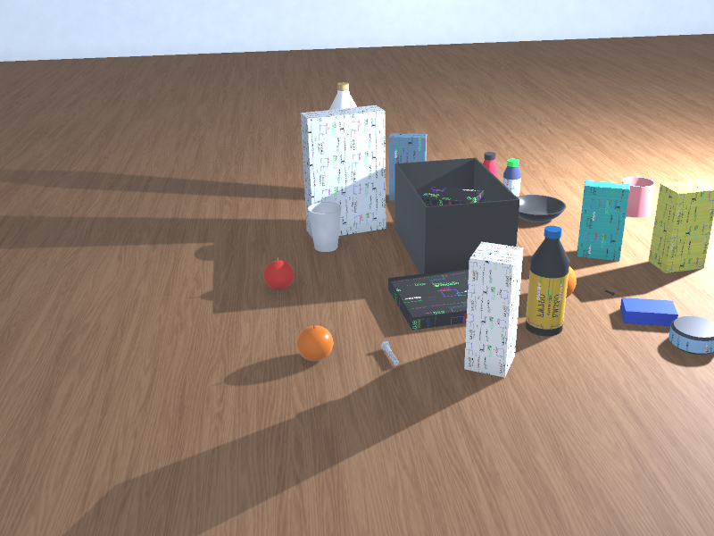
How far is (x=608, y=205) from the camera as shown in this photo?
1.655m

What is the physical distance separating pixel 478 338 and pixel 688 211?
0.617 metres

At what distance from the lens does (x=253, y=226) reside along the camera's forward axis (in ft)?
6.339

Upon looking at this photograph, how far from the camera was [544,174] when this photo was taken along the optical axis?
7.379 ft

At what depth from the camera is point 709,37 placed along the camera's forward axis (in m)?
4.395

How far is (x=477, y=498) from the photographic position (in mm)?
1032

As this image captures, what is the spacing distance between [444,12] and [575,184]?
96.30 inches

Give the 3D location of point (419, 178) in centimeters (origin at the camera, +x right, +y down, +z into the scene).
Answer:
(15.0, -21.6, 184.3)

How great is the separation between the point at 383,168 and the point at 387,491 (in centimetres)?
95.2

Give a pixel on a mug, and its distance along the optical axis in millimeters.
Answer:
[639, 196], 1907 millimeters

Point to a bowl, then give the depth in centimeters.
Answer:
[539, 207], 198.1 centimeters

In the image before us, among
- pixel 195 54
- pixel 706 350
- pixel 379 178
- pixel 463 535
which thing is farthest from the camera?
pixel 195 54

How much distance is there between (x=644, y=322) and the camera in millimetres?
1443

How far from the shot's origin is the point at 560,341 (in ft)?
4.578

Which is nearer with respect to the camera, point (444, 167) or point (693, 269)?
point (693, 269)

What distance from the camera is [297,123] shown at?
2838 mm

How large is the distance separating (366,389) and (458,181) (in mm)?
759

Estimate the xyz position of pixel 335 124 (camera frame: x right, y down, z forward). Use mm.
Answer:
(-50, -327, 1745)

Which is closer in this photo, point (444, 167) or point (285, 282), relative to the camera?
point (285, 282)
